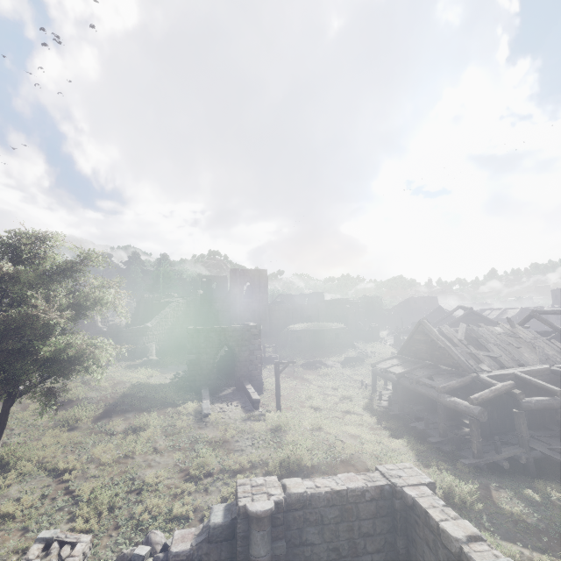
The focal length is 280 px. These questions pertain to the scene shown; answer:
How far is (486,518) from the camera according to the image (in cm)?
1015

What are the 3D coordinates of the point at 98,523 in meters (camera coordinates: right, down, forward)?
(-5.87, 7.85, 9.05)

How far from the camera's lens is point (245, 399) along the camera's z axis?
20.6 metres

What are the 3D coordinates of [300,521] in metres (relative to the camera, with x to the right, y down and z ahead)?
(0.57, 6.98, 8.11)

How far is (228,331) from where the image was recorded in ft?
76.0

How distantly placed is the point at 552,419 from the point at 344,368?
1751 centimetres

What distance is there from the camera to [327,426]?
16984mm

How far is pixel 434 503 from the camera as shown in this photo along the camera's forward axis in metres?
7.71

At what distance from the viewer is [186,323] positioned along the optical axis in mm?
39875

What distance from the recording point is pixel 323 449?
13.6 metres

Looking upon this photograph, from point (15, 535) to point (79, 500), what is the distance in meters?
1.88

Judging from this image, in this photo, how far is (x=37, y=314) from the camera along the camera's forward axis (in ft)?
33.2

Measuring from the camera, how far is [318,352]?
36375 mm

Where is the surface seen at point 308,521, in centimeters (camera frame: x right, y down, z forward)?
(83, 701, 814)

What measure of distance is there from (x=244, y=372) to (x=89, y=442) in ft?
36.7

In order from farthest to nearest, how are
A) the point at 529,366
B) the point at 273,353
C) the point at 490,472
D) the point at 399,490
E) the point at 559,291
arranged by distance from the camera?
the point at 559,291 > the point at 273,353 > the point at 529,366 > the point at 490,472 > the point at 399,490

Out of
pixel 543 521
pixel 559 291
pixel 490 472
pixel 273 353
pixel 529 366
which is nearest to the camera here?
pixel 543 521

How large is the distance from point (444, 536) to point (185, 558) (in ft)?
21.8

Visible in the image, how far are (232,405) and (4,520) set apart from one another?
11499mm

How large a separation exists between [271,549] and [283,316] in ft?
126

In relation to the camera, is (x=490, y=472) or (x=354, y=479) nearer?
(x=354, y=479)

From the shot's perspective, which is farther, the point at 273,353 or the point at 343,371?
the point at 273,353

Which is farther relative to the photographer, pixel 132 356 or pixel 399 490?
pixel 132 356
